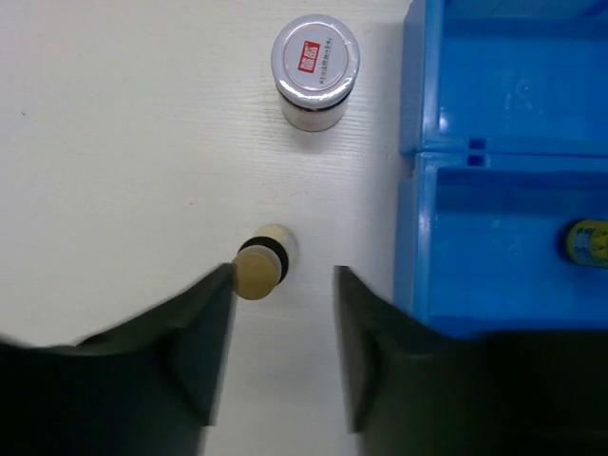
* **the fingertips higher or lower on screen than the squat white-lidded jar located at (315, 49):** lower
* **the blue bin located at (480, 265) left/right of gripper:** right
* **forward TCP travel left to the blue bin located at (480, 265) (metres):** 0.117
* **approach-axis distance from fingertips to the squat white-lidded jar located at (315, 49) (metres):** 0.174
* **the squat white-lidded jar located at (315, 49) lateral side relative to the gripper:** right
